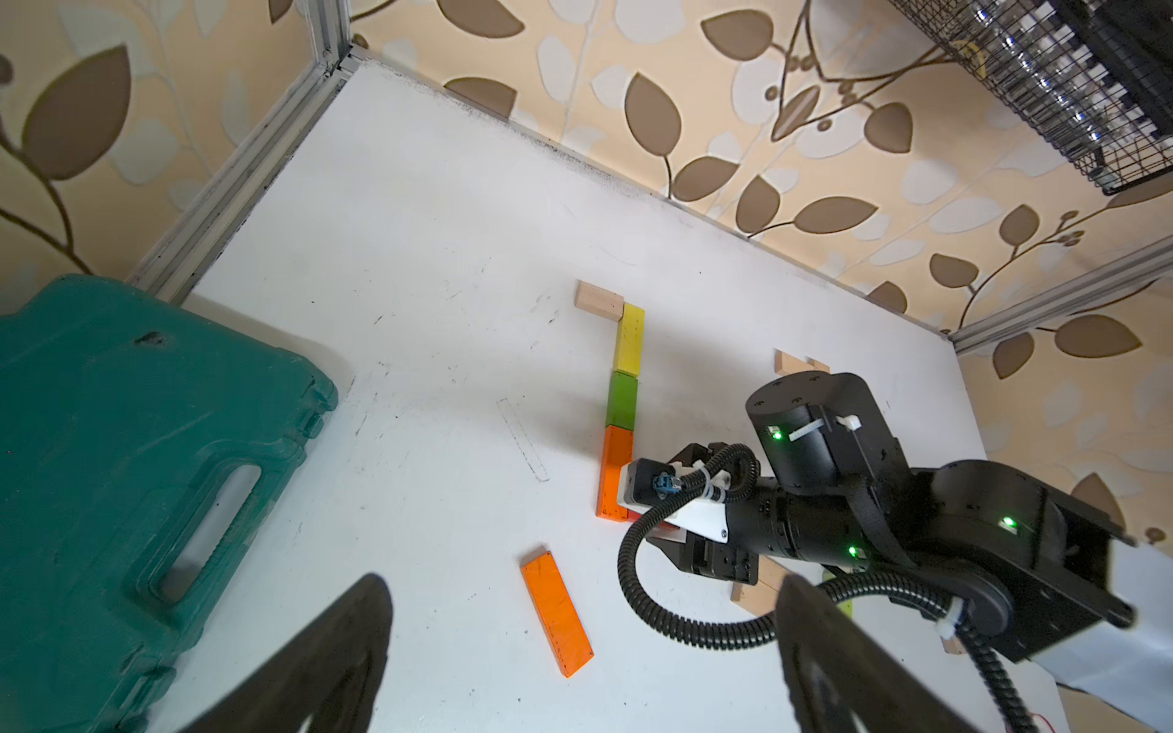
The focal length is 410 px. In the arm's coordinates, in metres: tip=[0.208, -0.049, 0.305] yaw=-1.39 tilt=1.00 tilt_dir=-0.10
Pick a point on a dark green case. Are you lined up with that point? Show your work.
Dark green case: pixel (127, 475)
Going straight down, the gripper lands at: (444, 593)
Error right in the picture ≈ -0.203 m
Error up in the picture ≈ 0.062 m
Picture right, in the arm's axes = (cos(yaw), sin(yaw)) = (cos(-1.39), sin(-1.39)) = (0.180, -0.984)
Picture up, in the arm's axes = (-sin(yaw), cos(yaw)) = (0.984, 0.180)
Move = error right · picture right + error up · picture up = -0.203 · (0.180, -0.984) + 0.062 · (0.984, 0.180) = (0.024, 0.211) m
Target = tip + move = (0.208, -0.049) + (0.024, 0.211) = (0.232, 0.162) m
Distance to move = √(0.024² + 0.211²) = 0.212 m
Lined up (within 0.02 m)? 0.212 ≥ 0.02, so no
